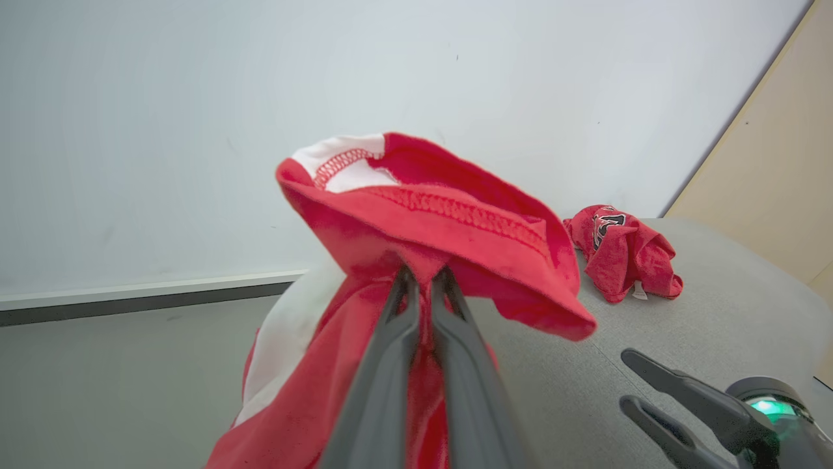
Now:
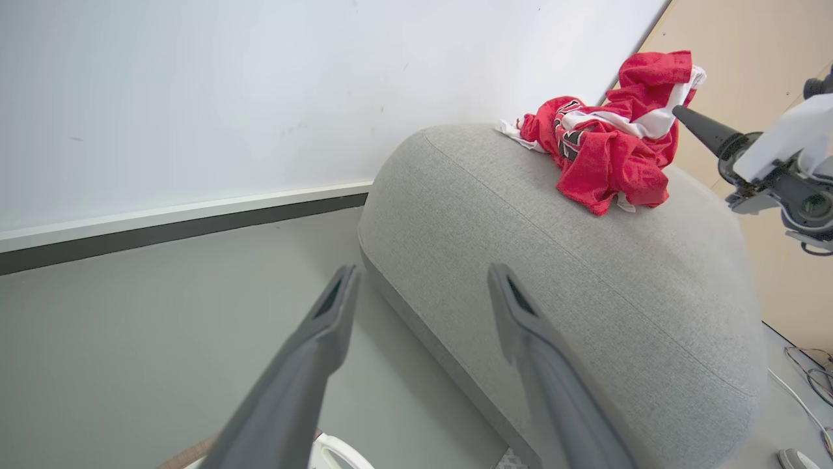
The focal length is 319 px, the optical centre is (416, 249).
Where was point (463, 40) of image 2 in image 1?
[529, 152]
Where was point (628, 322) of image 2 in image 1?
[618, 386]
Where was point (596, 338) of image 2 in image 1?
[594, 396]
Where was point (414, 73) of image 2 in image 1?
hidden
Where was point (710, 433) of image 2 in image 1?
out of view
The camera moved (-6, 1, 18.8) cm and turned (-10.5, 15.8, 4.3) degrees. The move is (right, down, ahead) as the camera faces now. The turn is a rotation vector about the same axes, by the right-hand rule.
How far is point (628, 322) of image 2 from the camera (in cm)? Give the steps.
Match in image 1: (618, 386)
Lens distortion: small
Corrected for the turn = (618, 386) rotated by (10.5, -15.8, -4.3) degrees = (510, 300)
Disparity in x = 510 − 628 = -118 px
Pixels from centre = 510 − 416 = 94 px
Depth = (focal length × move right − pixels from centre × move ahead) / disparity = (319 × (-6) − 94 × 18.8) / (-118) = (-1914 − 1767.2) / (-118) = -3681.2 / (-118) = 31.2 cm
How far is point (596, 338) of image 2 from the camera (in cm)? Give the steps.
Match in image 1: (594, 396)
Lens distortion: small
Corrected for the turn = (594, 396) rotated by (10.5, -15.8, -4.3) degrees = (492, 310)
Disparity in x = 492 − 596 = -104 px
Pixels from centre = 492 − 416 = 76 px
Depth = (focal length × move right − pixels from centre × move ahead) / disparity = (319 × (-6) − 76 × 18.8) / (-104) = (-1914 − 1428.8) / (-104) = -3342.8 / (-104) = 32.1 cm
